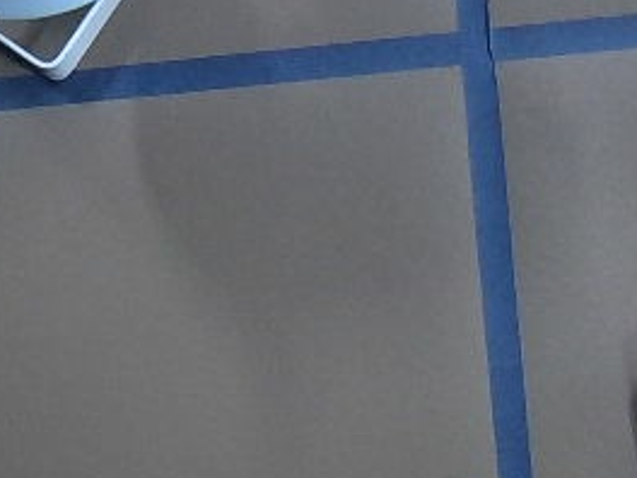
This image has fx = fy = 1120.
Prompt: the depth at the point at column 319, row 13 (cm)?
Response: ~33.1 cm

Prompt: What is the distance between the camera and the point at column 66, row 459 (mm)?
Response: ~309 mm

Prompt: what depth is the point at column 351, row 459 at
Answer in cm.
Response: ~31.4 cm

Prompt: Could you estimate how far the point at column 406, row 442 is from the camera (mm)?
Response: ~316 mm

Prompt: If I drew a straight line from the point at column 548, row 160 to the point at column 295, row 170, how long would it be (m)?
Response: ~0.072 m

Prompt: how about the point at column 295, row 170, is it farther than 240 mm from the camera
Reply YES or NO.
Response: YES

